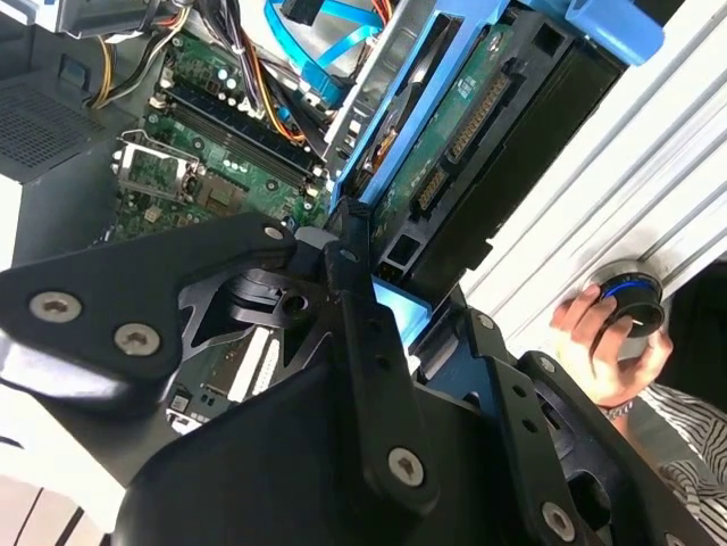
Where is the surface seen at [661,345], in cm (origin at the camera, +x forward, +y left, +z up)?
(44.4, -29.9, -7.4)

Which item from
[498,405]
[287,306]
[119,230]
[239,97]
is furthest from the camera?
[119,230]

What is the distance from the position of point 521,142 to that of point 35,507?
1.558 meters

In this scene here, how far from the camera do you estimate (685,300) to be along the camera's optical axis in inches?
27.79

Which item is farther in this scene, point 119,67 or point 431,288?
point 119,67

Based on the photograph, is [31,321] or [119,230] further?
[119,230]

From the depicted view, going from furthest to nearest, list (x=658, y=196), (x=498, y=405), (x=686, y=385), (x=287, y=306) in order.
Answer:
(x=686, y=385), (x=658, y=196), (x=287, y=306), (x=498, y=405)

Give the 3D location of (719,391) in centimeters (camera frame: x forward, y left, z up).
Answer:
(72.6, -58.4, -19.7)

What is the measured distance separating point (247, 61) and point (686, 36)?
1.092 feet

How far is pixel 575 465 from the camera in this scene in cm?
9.7

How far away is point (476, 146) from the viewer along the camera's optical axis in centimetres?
10.6

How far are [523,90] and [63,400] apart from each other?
0.101 m

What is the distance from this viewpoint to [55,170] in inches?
12.38

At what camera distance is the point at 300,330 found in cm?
11.4

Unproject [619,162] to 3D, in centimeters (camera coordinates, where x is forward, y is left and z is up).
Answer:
(40.0, -23.1, 9.7)

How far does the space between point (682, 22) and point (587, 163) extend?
119mm

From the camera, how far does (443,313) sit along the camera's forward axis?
13.2cm

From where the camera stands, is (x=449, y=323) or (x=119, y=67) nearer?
(x=449, y=323)

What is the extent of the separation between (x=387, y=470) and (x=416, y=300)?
0.070 meters

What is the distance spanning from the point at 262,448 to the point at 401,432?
2.1cm

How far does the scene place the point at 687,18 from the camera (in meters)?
0.337

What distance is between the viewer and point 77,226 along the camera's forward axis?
1.323 feet

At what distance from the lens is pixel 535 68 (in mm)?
93
